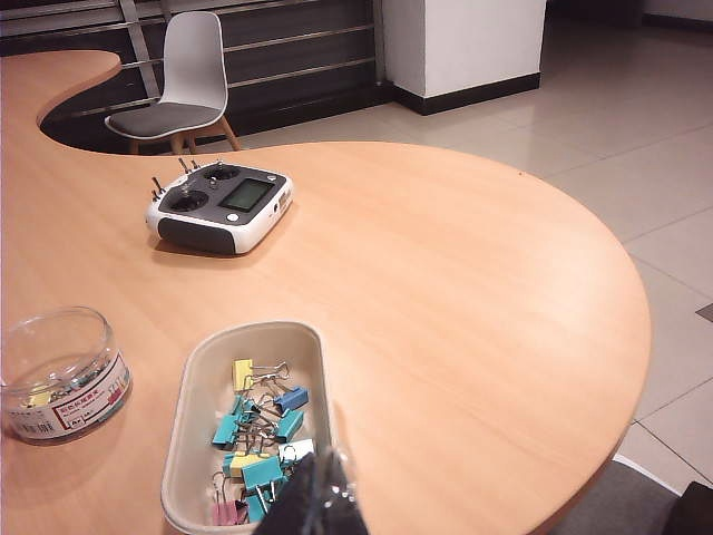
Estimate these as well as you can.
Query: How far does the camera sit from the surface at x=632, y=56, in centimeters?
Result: 415.2 cm from the camera.
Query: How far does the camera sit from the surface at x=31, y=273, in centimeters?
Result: 63.7 cm from the camera.
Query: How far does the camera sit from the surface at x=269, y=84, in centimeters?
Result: 331.2 cm from the camera.
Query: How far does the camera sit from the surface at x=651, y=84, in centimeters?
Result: 356.3 cm from the camera.
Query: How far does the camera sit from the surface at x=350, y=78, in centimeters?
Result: 355.4 cm from the camera.
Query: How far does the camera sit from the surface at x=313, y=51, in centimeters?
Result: 334.9 cm from the camera.
